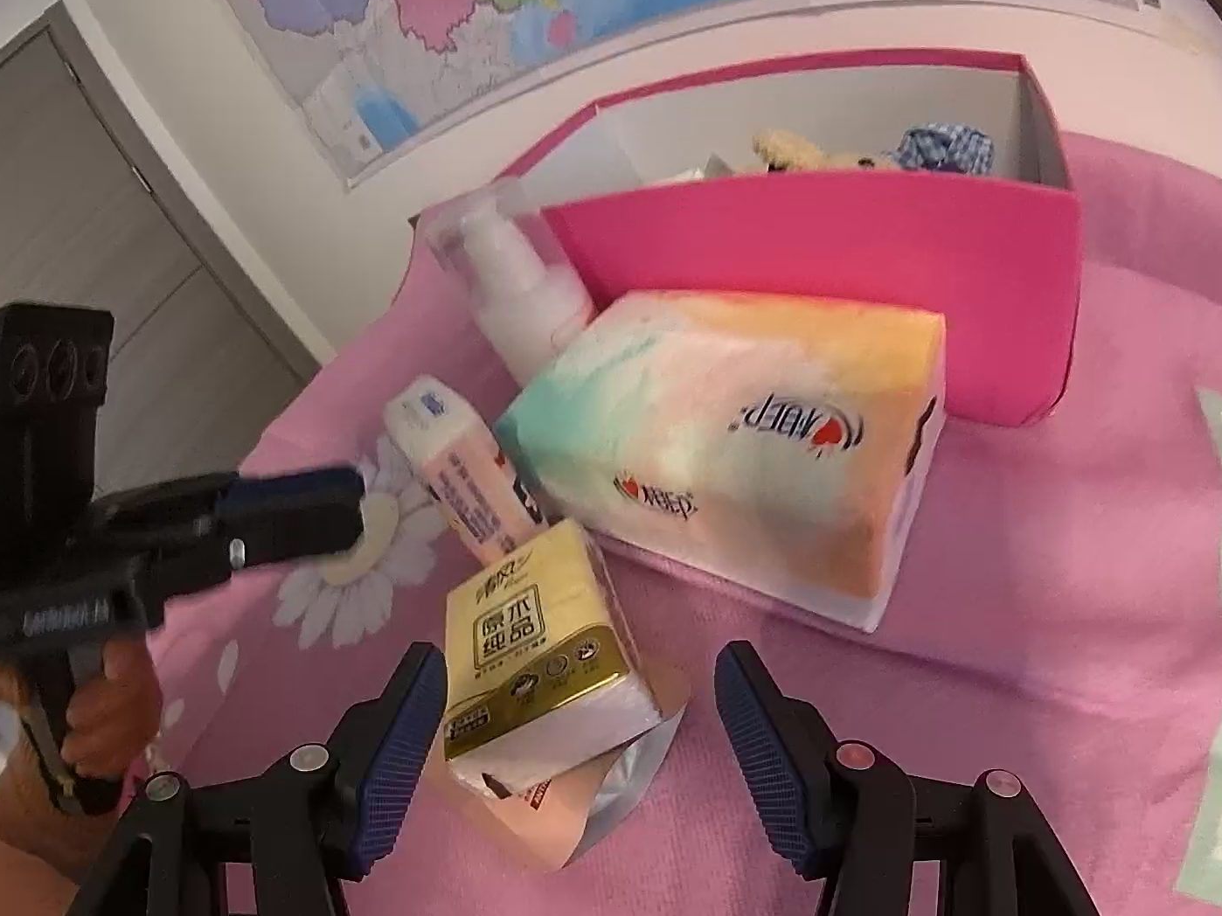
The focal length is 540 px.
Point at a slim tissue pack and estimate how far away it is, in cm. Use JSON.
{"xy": [461, 482], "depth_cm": 15.6}
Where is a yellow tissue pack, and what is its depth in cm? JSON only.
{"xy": [534, 656], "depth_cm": 11.7}
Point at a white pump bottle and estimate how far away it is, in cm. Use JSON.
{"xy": [509, 281], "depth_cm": 18.5}
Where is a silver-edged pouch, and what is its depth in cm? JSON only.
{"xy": [623, 788], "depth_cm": 13.0}
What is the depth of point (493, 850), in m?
0.139
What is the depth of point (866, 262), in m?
0.131
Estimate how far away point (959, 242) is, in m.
0.105
